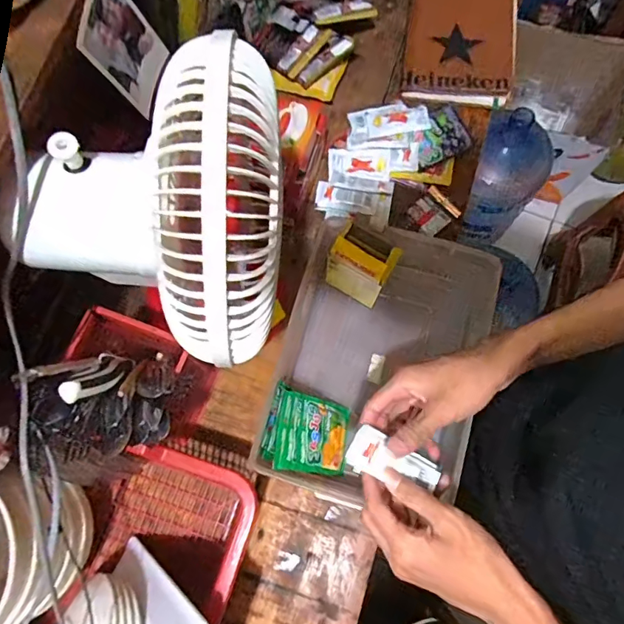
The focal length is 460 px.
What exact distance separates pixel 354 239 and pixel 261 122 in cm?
19.2

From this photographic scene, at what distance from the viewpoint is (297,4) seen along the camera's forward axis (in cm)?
64.2

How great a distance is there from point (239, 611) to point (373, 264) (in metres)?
0.387

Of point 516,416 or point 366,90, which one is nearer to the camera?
point 516,416

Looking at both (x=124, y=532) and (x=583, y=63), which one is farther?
(x=583, y=63)

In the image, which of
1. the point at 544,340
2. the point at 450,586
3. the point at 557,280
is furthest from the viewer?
the point at 557,280

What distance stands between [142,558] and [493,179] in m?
1.133

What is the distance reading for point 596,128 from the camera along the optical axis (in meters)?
1.537

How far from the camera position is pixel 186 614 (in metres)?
0.354

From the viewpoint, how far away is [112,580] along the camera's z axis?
15.97 inches

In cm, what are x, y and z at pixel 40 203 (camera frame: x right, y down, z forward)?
(-18.0, -7.1, 31.1)

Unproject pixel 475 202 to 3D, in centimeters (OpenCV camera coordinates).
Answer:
(43.9, -29.1, 125.9)

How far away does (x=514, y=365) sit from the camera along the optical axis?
1.173ft

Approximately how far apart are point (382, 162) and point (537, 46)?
114.8cm

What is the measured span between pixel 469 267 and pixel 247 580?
0.413 meters

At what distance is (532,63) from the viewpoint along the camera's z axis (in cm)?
142.5

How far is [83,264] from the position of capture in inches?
13.11

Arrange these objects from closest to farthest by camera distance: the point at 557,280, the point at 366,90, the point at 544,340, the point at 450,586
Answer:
the point at 450,586 → the point at 544,340 → the point at 366,90 → the point at 557,280

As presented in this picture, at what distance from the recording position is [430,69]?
60.8 centimetres

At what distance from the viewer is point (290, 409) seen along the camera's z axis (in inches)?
17.41

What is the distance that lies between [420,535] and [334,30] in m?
0.597

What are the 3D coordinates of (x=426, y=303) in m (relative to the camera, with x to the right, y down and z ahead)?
(0.132, -0.009, 0.534)

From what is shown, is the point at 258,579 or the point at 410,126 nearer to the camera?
the point at 258,579
